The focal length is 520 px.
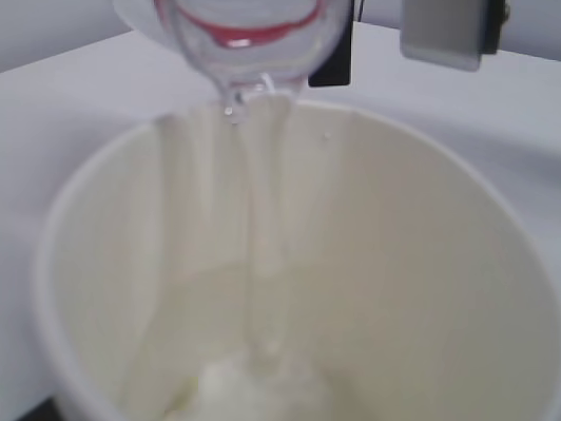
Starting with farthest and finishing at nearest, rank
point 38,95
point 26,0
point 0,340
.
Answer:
point 26,0
point 38,95
point 0,340

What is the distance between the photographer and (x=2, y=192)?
10.99 inches

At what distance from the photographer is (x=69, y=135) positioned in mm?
339

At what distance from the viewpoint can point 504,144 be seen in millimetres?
377

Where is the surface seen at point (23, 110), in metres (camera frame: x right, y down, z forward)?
(-0.182, -0.071, 0.365)

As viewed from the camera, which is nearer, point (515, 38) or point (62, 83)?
point (62, 83)

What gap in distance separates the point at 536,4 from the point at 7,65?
53.3 centimetres

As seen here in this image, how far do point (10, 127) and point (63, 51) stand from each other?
174 mm

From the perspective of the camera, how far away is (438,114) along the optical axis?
0.415 m

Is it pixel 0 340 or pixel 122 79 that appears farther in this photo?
pixel 122 79

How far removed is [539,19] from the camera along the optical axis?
57.5 centimetres

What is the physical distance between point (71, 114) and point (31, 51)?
136 millimetres

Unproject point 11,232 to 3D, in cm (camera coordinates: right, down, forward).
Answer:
(-13.2, 1.1, 25.2)

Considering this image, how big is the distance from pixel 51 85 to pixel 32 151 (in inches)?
4.38

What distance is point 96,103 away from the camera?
38.4 cm

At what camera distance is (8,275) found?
227mm

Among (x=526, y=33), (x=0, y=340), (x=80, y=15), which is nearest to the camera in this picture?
(x=0, y=340)

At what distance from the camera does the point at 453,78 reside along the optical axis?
492 millimetres

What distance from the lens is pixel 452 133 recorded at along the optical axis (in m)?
0.386

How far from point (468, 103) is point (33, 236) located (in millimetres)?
351

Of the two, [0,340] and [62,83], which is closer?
[0,340]

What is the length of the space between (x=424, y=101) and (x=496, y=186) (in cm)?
13.6

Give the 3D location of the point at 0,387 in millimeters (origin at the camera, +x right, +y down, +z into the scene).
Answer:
(-98, 62, 181)
